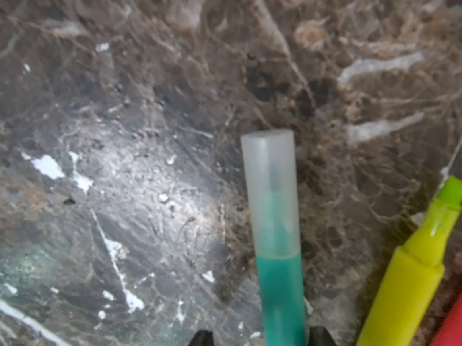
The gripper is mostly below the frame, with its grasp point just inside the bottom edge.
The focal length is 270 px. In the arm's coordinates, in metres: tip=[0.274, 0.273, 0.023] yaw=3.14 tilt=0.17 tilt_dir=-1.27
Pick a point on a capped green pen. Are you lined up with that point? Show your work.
Capped green pen: at (282, 293)
Going straight down, the gripper lands at: (261, 342)
Gap right in the image ≈ 0.007 m
Gap up in the image ≈ 0.021 m
Image right, in the arm's axes = (cos(yaw), sin(yaw)) = (cos(3.14), sin(3.14)) = (-1.000, 0.002)
Image up, in the arm's axes = (-sin(yaw), cos(yaw)) = (-0.002, -1.000)
Move = gap right × image right + gap up × image up = 0.007 × (-1.000, 0.002) + 0.021 × (-0.002, -1.000) = (-0.007, -0.021) m
Goal = tip + move = (0.274, 0.273) + (-0.007, -0.021) = (0.267, 0.252) m
Distance to move = √((-0.007)² + (-0.021)²) = 0.022 m
Lined up (within 0.02 m)? 0.022 ≥ 0.02, so no
